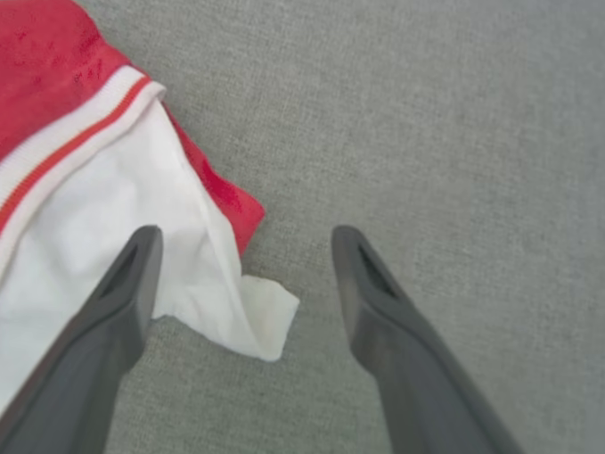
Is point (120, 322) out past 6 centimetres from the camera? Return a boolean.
true
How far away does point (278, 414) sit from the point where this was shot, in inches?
Somewhere near 6.3 inches.
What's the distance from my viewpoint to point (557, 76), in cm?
It's about 23.6 centimetres away.
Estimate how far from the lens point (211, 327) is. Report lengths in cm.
Its depth is about 14.6 centimetres.
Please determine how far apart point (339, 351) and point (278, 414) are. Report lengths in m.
Straight line: 0.032 metres.
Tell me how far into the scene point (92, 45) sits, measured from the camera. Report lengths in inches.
Roughly 6.1 inches from the viewpoint.
